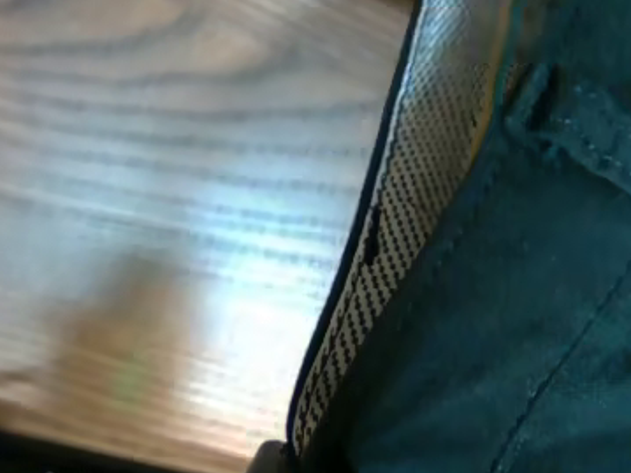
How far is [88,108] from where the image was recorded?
178 millimetres

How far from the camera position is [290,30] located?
0.556 feet

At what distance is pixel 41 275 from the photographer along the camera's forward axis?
0.210 metres

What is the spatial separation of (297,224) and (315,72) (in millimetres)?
54

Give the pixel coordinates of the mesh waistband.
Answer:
(399,215)

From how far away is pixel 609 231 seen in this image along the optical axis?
0.192 m

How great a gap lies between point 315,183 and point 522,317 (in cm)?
8.6

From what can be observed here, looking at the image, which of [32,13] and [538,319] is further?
[538,319]

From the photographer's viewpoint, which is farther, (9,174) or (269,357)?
(269,357)

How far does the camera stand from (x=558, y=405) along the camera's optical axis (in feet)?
0.678

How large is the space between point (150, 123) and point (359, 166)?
0.226 ft

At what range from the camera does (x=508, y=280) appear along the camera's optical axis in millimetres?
196

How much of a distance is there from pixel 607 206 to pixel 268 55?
120mm

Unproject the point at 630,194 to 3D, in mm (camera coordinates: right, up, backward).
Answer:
(103, 14, -189)

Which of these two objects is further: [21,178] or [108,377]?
[108,377]

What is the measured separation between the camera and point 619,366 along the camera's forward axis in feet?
0.684

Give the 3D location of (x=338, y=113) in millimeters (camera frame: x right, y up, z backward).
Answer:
(7, 39, -183)

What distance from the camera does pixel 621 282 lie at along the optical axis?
19.9 cm
